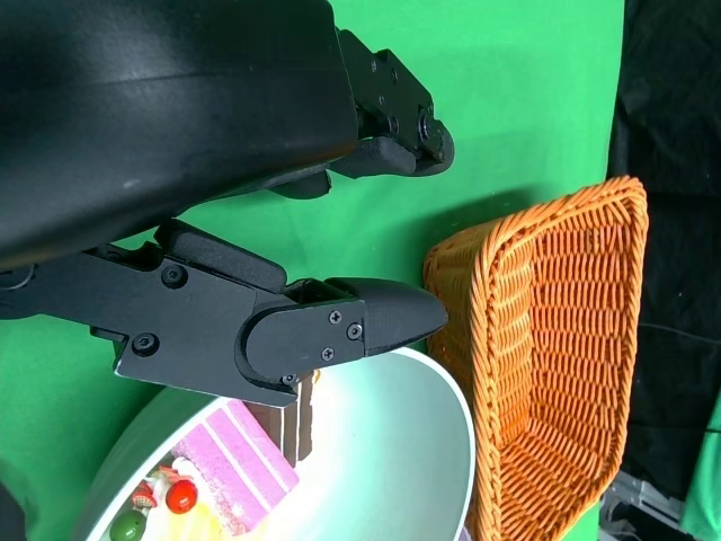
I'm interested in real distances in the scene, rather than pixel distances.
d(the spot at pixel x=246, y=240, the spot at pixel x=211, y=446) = 10.7 centimeters
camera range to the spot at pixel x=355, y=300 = 12.0 centimeters
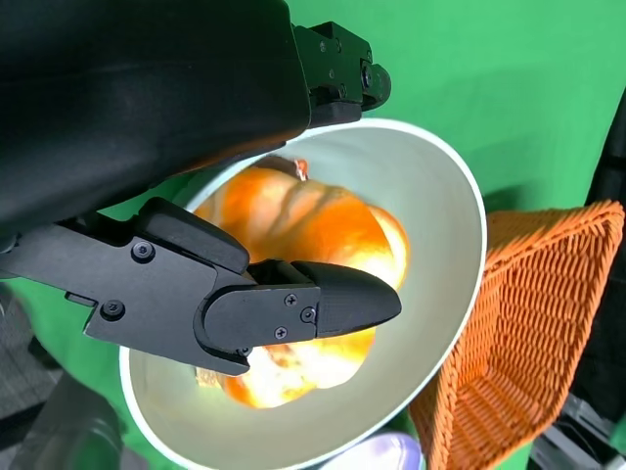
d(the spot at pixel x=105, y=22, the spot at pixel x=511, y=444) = 51.2 centimeters
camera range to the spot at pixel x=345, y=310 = 12.9 centimeters
